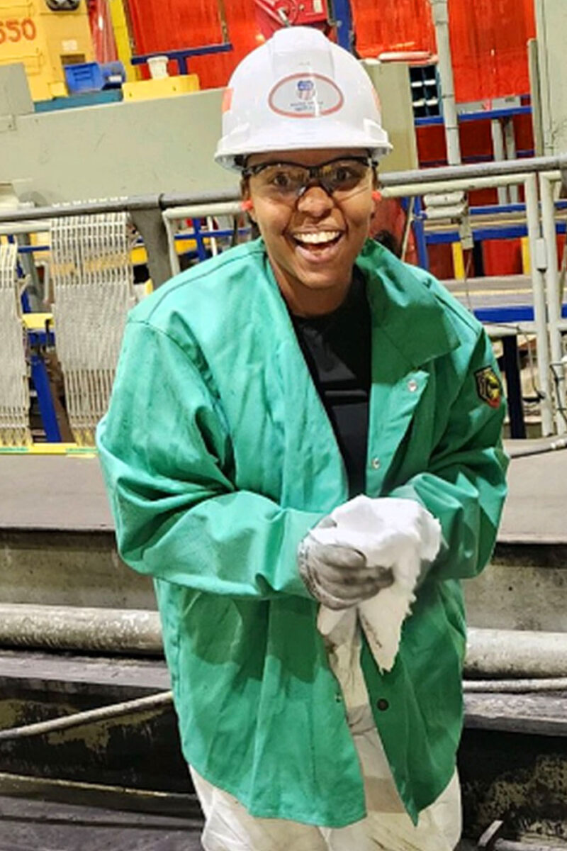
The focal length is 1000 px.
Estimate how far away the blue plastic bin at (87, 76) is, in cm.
667.2
